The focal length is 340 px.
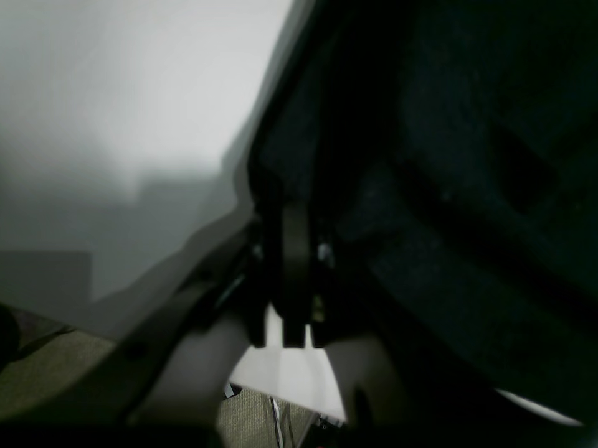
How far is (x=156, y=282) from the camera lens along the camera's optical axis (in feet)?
0.416

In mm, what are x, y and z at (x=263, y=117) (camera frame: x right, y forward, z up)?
(-13, 127, 40)

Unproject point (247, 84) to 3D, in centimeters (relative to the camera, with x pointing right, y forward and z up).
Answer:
(-2.0, 13.0, 5.4)

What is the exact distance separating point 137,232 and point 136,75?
0.197 feet

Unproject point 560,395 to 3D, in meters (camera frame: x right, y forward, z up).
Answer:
(0.105, 0.139, -0.069)

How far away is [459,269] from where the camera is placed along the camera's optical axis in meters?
0.133

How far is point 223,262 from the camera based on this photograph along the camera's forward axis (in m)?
0.088

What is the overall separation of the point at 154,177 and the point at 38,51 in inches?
2.54

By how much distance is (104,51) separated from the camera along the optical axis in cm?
12.6

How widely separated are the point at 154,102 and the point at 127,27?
0.100 feet

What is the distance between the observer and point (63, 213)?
12.4 centimetres

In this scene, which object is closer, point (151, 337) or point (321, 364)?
point (151, 337)

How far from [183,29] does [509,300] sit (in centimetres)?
16.5

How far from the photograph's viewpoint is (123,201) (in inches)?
4.96

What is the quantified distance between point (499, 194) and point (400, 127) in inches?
1.80

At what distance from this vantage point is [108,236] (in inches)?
4.94

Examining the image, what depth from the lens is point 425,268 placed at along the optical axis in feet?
0.429

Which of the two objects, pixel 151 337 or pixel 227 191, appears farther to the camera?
pixel 227 191

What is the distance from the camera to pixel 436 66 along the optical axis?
0.139m

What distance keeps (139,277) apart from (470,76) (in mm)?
153
